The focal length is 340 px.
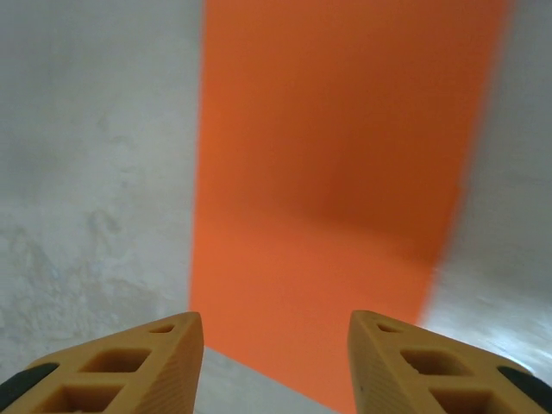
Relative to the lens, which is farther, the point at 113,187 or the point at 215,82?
the point at 113,187

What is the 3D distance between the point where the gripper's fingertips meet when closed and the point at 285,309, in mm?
55

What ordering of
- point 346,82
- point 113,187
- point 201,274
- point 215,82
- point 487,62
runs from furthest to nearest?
1. point 113,187
2. point 201,274
3. point 215,82
4. point 346,82
5. point 487,62

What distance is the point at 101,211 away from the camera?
7.80 inches

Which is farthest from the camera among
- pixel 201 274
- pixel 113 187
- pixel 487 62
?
pixel 113 187

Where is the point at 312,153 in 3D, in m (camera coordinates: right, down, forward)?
(0.015, -0.020, 0.128)

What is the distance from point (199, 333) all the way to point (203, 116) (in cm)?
9.5

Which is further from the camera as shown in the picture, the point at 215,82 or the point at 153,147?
the point at 153,147

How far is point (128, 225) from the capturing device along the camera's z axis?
188 millimetres

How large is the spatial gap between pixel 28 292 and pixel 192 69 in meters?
0.23

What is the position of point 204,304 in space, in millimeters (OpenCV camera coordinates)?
(-35, 50, 171)

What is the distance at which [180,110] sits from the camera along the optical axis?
6.12 inches

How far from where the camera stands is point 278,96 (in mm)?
131

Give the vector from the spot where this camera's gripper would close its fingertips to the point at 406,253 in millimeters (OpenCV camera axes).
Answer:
(45, -17, 24)

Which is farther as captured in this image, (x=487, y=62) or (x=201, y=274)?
(x=201, y=274)

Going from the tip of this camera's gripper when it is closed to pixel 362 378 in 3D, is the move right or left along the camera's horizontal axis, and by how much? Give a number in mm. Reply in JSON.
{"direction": "right", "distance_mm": 21}

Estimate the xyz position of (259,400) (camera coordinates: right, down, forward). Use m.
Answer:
(-0.007, 0.095, 0.164)

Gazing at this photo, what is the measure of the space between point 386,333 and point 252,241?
0.266 ft

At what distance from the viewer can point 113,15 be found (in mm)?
165

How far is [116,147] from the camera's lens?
0.18 meters

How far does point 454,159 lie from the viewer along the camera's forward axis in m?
0.11

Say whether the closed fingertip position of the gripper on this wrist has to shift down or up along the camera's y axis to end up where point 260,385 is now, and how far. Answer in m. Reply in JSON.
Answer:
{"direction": "down", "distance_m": 0.053}

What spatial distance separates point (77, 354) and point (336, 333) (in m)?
0.10

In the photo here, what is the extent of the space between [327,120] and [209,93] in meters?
0.06

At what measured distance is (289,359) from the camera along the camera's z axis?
151mm

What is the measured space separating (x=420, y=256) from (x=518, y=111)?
0.172 ft

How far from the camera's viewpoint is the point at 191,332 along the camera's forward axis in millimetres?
83
